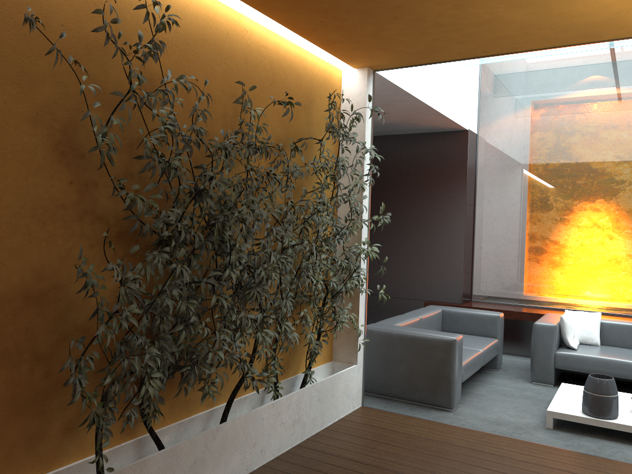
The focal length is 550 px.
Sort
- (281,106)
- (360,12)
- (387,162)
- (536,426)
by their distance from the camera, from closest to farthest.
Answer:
(360,12) → (281,106) → (536,426) → (387,162)

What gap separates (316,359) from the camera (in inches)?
184

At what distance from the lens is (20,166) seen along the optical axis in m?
2.39

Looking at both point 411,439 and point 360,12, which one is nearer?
point 360,12

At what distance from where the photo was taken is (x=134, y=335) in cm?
250

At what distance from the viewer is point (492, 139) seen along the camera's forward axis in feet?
25.6

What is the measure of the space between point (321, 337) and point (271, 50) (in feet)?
7.78

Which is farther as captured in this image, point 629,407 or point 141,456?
point 629,407

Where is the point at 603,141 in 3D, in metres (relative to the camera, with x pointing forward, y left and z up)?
(7.07, -3.71, 1.24)

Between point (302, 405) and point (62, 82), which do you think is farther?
point (302, 405)

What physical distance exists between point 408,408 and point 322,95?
2.85 m

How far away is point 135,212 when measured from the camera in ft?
9.67

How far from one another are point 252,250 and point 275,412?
1127 millimetres

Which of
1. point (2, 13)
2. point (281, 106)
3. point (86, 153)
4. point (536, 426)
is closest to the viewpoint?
point (2, 13)

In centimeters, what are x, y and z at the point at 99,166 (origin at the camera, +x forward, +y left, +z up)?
(274, 108, 35)

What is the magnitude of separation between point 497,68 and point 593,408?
5.07 m

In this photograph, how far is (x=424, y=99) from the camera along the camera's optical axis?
6.00 metres

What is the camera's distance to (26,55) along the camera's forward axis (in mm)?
2399

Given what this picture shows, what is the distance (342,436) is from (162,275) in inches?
88.7

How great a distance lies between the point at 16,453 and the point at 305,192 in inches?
82.2

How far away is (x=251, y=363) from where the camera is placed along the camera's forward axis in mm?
3320

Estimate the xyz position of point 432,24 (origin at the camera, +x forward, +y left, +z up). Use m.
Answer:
(3.73, -0.80, 1.45)

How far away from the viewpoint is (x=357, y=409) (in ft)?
15.7
